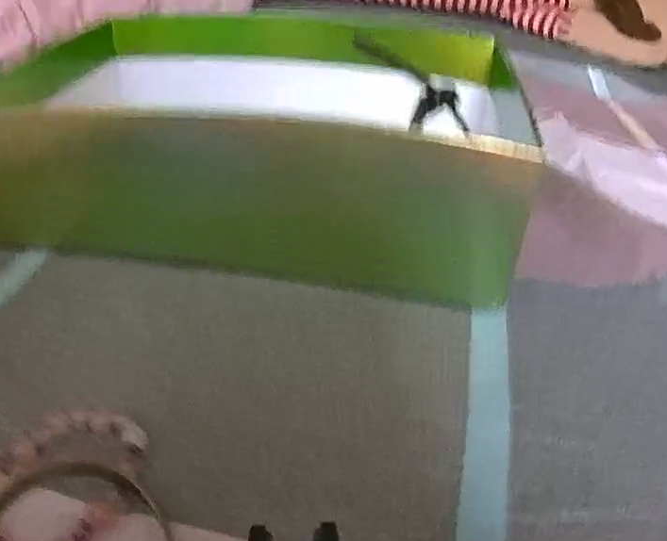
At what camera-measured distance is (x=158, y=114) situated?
20.5cm

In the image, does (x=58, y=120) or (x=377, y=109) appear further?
(x=377, y=109)

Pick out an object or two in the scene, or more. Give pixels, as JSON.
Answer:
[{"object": "bracelets", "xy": [70, 527]}]

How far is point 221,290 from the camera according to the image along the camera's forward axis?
233 mm

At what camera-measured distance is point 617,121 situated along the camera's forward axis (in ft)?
1.64

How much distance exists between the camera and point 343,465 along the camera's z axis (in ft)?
0.55

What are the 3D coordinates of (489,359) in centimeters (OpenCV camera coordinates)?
(5.9, 3.2, 21.2)

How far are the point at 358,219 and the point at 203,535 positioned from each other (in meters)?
0.13

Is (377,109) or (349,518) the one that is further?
(377,109)

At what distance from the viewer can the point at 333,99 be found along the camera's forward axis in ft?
1.27

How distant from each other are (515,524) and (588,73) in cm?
58.1

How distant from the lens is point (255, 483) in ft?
0.52

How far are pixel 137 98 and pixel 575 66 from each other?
0.47 metres

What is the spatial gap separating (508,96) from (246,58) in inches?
7.29

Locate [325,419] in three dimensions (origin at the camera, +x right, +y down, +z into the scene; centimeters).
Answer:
(-0.2, 4.8, 18.2)

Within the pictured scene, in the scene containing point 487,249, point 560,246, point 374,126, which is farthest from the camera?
point 560,246

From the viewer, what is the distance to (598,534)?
5.92 inches

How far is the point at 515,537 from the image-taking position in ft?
0.49
